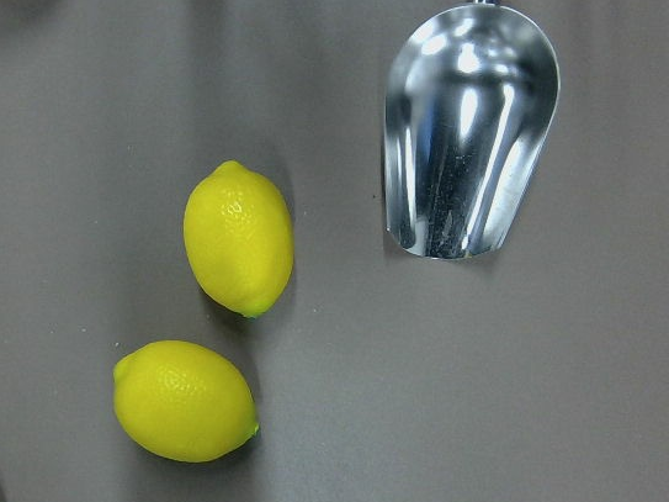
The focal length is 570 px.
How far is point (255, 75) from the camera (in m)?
0.376
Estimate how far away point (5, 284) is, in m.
0.390
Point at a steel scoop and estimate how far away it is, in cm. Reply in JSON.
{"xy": [471, 143], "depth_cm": 33.7}
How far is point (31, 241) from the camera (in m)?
0.388
